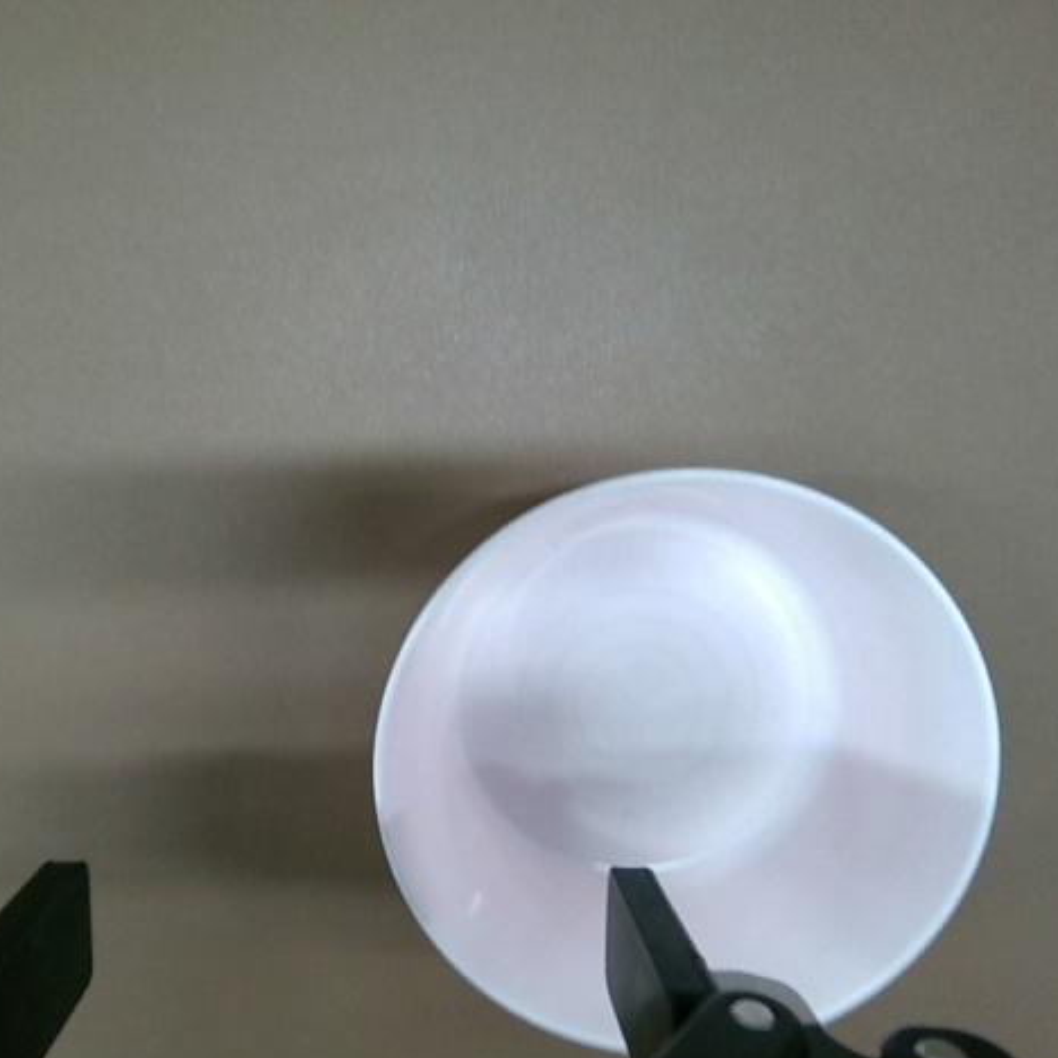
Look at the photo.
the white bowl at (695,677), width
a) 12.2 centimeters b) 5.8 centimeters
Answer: a
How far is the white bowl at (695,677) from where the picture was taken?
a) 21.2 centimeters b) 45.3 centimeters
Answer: a
